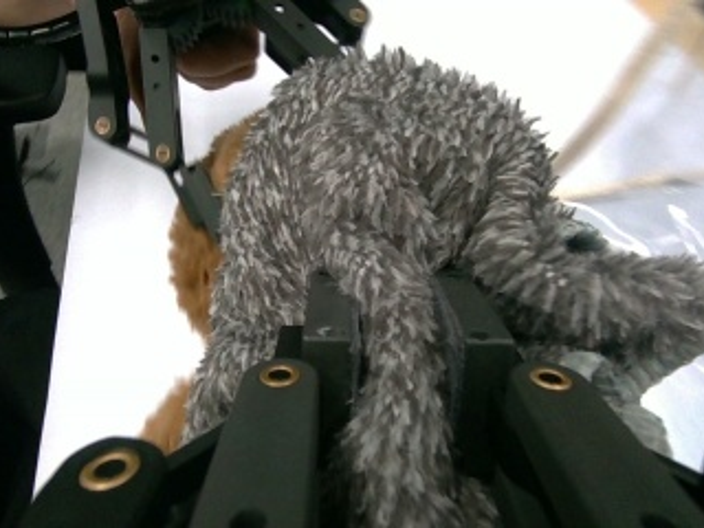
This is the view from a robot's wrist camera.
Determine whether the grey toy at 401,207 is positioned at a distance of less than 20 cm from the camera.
yes

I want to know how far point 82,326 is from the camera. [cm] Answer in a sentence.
The camera is separated from point 82,326 by 27.2 cm.

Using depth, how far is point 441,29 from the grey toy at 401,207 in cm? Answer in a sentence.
The distance from point 441,29 to the grey toy at 401,207 is 41.2 cm.

